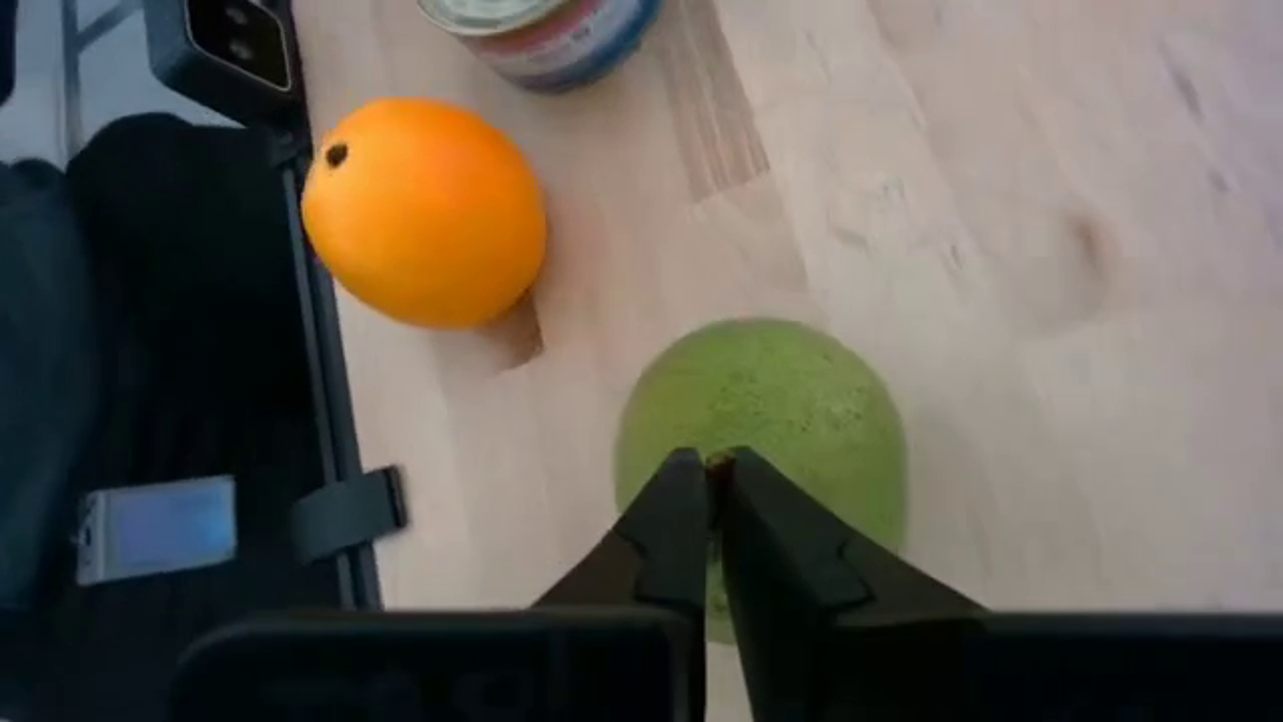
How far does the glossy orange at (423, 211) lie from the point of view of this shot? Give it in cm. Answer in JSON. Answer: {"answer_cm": 18.4}
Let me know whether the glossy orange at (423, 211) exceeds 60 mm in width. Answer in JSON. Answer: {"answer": true}
